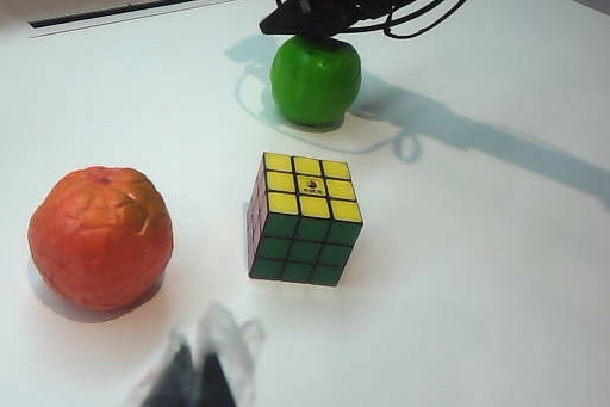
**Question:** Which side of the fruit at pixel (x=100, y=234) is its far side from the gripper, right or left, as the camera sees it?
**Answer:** left

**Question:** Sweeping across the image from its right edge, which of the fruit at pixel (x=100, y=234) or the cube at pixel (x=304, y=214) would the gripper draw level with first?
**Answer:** the cube

